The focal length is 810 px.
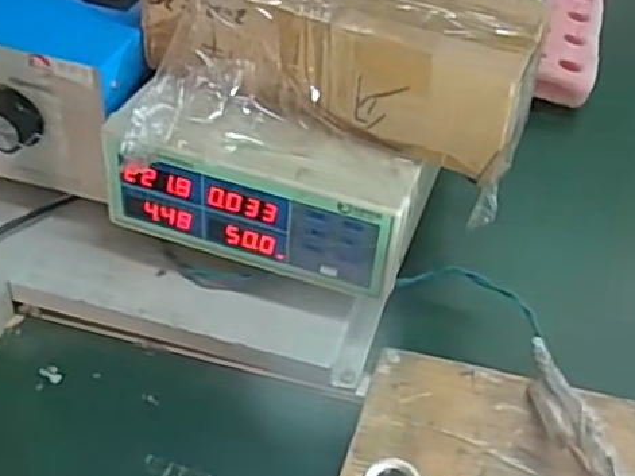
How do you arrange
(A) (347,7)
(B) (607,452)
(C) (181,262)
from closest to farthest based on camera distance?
(B) (607,452) < (A) (347,7) < (C) (181,262)

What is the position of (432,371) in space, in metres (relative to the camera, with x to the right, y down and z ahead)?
(0.079, 0.091, 0.553)

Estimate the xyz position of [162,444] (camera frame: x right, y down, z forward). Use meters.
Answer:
(-0.096, 0.129, 0.526)

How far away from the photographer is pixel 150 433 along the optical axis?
20.97 inches

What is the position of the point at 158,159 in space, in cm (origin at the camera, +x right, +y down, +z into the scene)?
(-10.3, -5.1, 53.6)

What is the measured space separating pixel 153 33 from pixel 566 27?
51.5 centimetres

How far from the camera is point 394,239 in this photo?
0.53m

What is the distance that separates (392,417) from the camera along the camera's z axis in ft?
1.72

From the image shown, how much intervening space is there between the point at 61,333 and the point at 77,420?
0.08 m

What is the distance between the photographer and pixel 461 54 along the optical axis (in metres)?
0.51

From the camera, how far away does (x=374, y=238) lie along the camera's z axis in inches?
20.78

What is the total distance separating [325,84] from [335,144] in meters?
0.04

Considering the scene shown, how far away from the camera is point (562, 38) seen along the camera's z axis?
866 mm

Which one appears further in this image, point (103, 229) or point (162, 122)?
point (103, 229)

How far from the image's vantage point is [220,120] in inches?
21.72

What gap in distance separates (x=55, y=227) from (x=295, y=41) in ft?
0.72

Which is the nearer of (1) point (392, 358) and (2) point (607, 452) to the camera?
(2) point (607, 452)

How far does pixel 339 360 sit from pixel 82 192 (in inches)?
9.52

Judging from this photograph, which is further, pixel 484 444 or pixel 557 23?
pixel 557 23

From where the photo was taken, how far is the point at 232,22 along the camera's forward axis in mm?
554

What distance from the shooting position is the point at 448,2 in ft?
1.84

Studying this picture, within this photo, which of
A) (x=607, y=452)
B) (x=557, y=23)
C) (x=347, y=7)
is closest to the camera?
(x=607, y=452)

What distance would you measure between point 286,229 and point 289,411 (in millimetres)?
121
